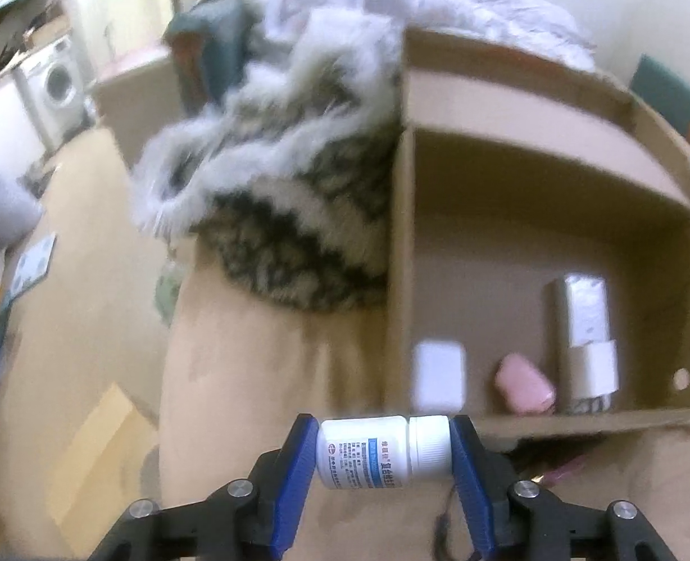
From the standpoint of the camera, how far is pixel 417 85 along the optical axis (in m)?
0.265

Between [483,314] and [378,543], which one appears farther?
[483,314]

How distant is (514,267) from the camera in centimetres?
28.2

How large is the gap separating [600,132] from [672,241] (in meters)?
0.131

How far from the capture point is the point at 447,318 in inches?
10.61

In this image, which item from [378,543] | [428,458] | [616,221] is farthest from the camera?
[616,221]

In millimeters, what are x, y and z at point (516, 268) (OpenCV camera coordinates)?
(151, -14, 282)

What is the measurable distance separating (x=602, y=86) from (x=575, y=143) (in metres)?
0.178

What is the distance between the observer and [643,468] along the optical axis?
0.622 feet

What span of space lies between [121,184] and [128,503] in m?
1.302

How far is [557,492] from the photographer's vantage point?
0.627 feet

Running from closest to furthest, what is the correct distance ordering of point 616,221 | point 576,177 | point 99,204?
point 576,177 → point 616,221 → point 99,204

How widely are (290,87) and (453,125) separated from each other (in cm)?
16.8

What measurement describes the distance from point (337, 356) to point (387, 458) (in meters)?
0.169

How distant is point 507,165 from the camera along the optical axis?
22.0 centimetres

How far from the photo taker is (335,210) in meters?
0.268

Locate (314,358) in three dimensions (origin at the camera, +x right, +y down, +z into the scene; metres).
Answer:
(-0.025, 0.060, 0.266)

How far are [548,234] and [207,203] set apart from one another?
0.314 m

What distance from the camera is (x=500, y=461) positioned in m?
0.080

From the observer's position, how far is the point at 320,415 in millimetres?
237

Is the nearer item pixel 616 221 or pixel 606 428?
pixel 606 428

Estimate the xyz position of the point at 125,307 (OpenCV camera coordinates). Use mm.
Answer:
(-655, 53, 879)

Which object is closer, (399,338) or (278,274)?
(399,338)
